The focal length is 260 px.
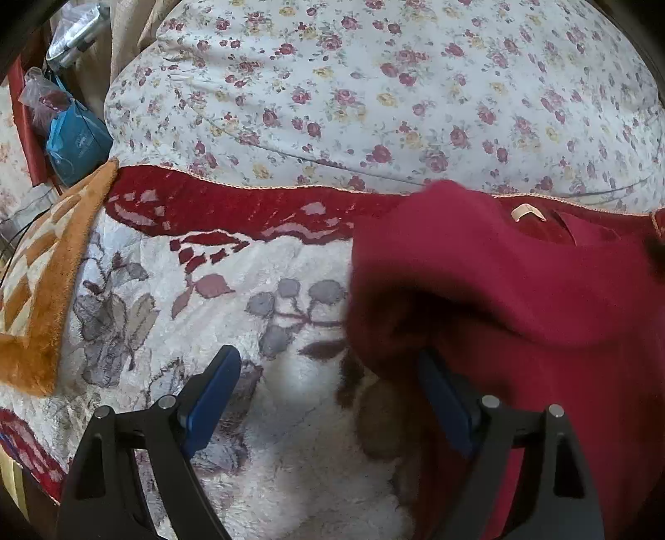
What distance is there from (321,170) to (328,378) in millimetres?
285

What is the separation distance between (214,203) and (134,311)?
187 mm

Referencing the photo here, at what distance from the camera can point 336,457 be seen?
109 mm

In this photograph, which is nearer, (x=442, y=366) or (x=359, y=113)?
(x=442, y=366)

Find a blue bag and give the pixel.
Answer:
[77, 143]

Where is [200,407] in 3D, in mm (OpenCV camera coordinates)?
(-44, 45, 72)

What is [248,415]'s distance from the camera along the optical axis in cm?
13.2

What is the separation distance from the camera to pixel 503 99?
23.0cm

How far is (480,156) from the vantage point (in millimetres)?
274

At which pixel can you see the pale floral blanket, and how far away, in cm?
(175, 299), 23.5 cm

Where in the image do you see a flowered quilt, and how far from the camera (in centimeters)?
[374, 92], 27.5 centimeters

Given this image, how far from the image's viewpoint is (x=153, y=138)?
0.362m

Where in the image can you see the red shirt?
(520, 299)

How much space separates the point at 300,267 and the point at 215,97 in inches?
13.64

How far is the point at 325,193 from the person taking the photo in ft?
1.064

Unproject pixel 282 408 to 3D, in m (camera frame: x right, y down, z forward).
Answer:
(-0.028, 0.076, 0.134)

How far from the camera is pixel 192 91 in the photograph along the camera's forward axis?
31.4 cm

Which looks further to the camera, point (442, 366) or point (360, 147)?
point (360, 147)

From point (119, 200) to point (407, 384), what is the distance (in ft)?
1.318

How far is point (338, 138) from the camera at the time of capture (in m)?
0.307

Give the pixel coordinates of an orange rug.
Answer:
(38,274)

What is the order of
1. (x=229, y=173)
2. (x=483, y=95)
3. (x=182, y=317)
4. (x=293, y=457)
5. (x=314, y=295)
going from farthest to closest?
(x=229, y=173) > (x=483, y=95) > (x=182, y=317) > (x=314, y=295) > (x=293, y=457)
